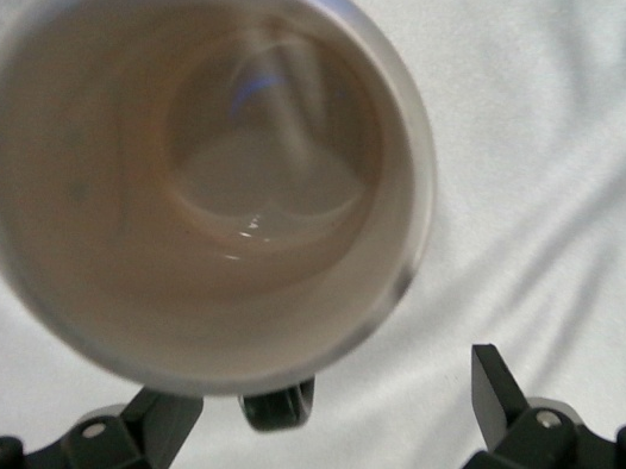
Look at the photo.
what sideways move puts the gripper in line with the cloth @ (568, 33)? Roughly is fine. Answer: 9 cm to the right.
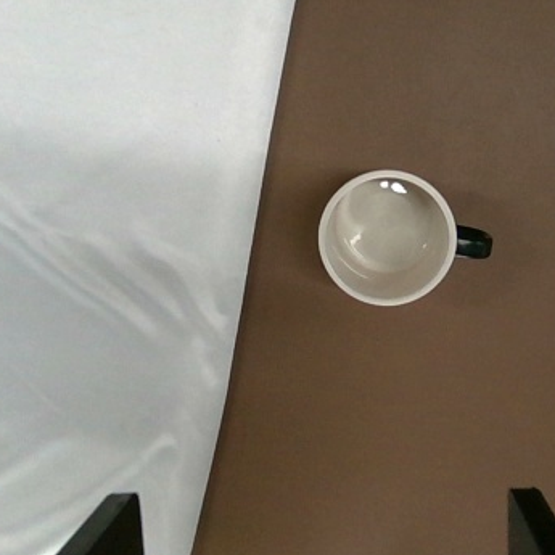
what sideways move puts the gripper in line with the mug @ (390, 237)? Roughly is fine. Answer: 3 cm to the right.
